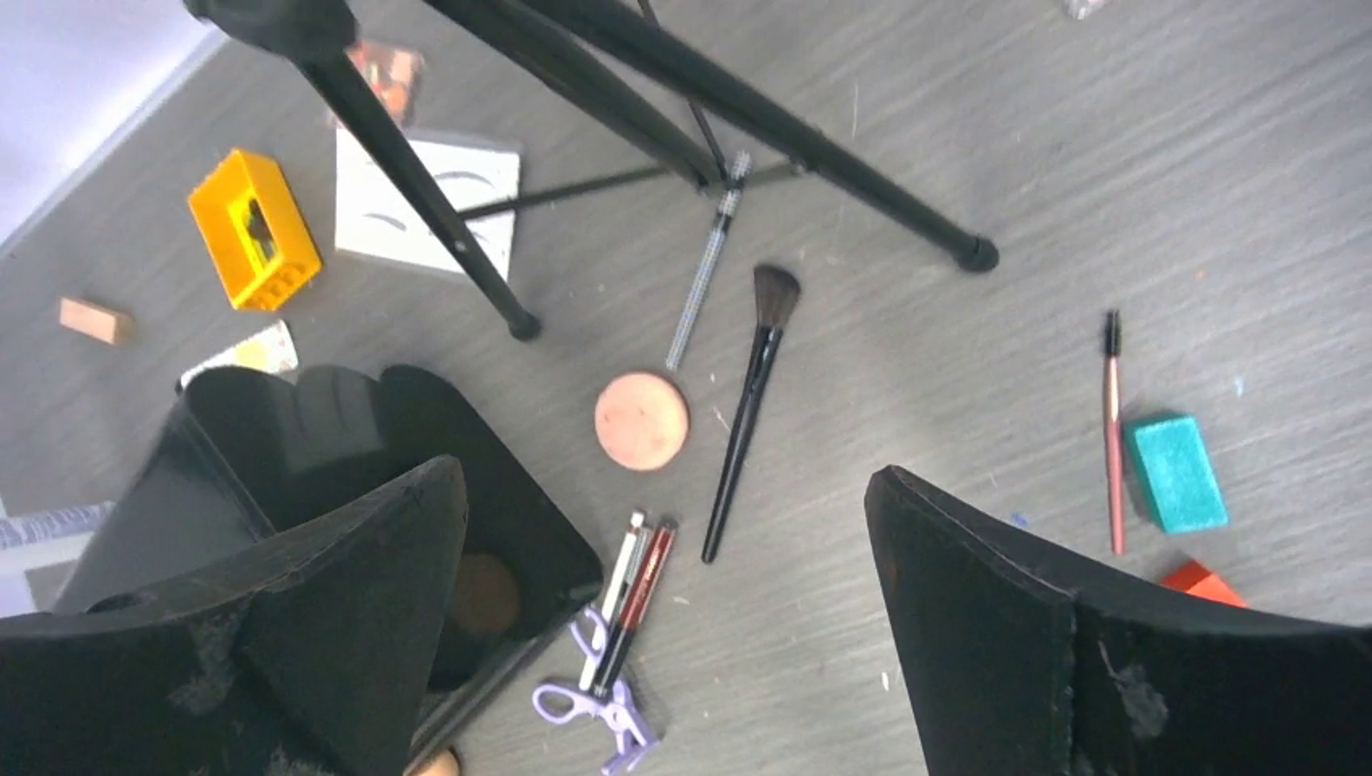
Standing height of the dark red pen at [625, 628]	2.6 cm
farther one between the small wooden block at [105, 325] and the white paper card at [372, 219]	the small wooden block
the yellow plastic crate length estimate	11.1 cm
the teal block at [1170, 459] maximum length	5.2 cm
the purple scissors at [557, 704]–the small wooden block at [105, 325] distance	50.7 cm
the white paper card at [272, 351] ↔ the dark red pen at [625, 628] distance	35.0 cm
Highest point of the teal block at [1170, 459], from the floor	2.5 cm
